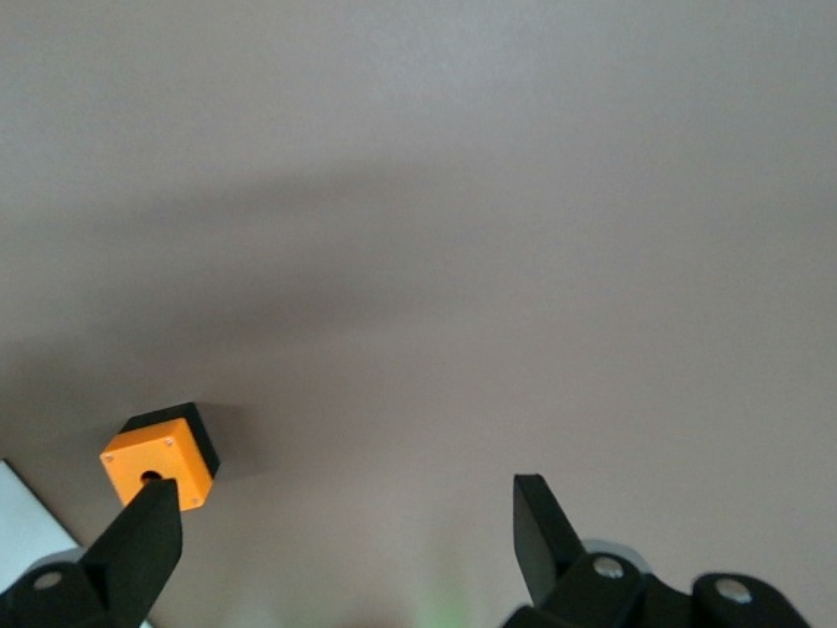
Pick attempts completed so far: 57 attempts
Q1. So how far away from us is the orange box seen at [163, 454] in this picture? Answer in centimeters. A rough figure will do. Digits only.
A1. 50

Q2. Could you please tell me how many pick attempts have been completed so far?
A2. So far, 57 pick attempts have been completed.

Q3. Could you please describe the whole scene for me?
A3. The view shows a mostly bare, plain greyish surface with soft shadows across it. An orange and black block-shaped object sits toward the lower left, near the corner of something pale. Two black gripper jaws reach in from the bottom of the picture.

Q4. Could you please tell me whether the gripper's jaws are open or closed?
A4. The gripper's jaws are open, with a wide gap between them.

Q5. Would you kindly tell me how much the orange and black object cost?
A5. The photo can't tell me its price.

